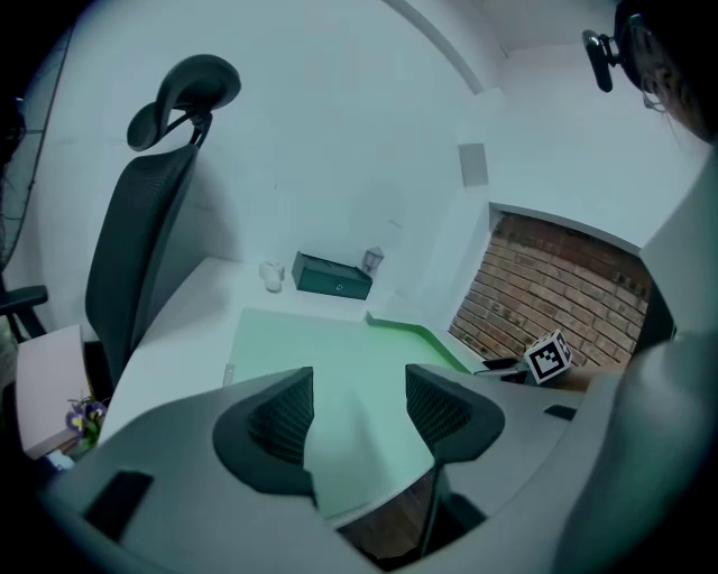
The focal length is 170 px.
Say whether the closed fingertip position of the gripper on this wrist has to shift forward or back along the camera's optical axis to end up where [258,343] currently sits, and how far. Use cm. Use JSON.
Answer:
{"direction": "forward", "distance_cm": 6.8}

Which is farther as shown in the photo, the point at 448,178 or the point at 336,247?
the point at 448,178

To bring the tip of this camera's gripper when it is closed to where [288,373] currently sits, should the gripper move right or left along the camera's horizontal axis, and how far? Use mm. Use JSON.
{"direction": "left", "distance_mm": 43}

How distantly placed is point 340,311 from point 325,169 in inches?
17.62

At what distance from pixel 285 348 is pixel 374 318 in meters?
0.267

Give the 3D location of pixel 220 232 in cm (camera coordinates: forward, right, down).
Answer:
(40.9, -41.2, -15.7)

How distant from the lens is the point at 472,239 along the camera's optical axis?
75.7 cm

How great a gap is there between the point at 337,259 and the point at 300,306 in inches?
11.53

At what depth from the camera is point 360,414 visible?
178 mm

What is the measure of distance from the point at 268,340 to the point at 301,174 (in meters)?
0.492

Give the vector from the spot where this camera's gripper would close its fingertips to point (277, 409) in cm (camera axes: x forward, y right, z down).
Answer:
(-5.6, -4.0, -0.4)

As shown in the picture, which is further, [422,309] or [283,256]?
[422,309]

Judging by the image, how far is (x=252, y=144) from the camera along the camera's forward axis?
0.349 meters

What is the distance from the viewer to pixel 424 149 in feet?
1.954

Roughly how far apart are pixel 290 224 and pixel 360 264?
0.313 metres

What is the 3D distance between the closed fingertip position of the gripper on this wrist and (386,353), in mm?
236

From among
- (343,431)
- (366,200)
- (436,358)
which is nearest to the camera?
(343,431)

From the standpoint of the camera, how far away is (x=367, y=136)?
48.0cm

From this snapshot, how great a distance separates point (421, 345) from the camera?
405 millimetres

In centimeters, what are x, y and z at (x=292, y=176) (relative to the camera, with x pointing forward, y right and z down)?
(44.4, -20.3, -33.1)

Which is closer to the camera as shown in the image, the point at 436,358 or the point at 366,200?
the point at 436,358

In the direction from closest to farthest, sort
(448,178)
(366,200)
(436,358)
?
(436,358) → (366,200) → (448,178)

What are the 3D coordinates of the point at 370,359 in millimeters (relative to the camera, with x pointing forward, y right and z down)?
(292, 21, 135)

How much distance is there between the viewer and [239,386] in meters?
0.054

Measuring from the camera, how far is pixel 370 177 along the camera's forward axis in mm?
557

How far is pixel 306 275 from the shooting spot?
17.98 inches

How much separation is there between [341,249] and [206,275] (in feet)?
1.440
